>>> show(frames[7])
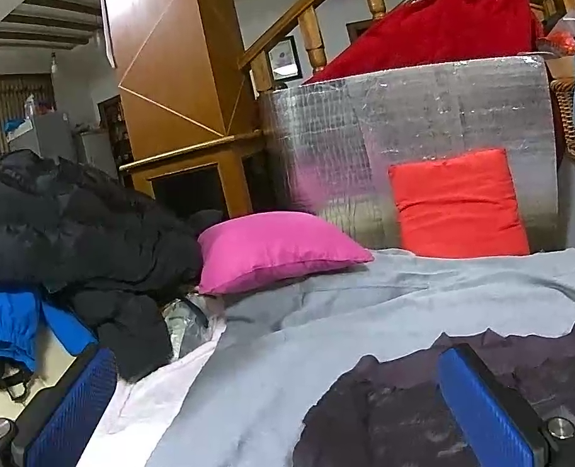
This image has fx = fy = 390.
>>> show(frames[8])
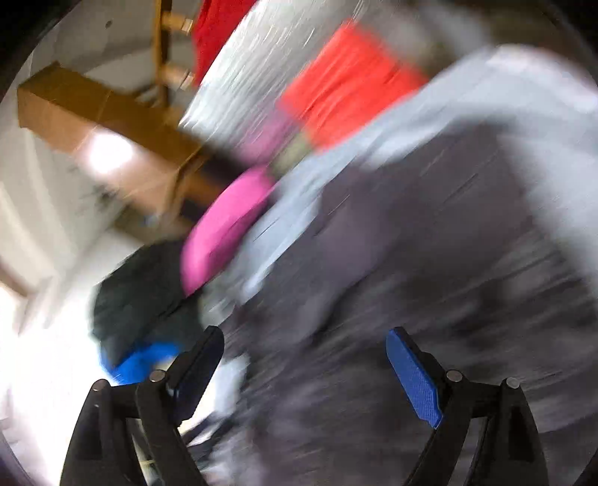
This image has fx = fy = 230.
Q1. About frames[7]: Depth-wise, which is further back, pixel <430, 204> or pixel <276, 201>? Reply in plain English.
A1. My answer is pixel <276, 201>.

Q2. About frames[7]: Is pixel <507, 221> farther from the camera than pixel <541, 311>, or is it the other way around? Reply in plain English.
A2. The farther one is pixel <507, 221>.

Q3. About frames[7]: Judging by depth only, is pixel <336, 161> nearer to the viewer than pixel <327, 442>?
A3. Nope.

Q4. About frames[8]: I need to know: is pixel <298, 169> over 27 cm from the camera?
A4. Yep.

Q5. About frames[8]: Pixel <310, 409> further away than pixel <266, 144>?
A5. Nope.

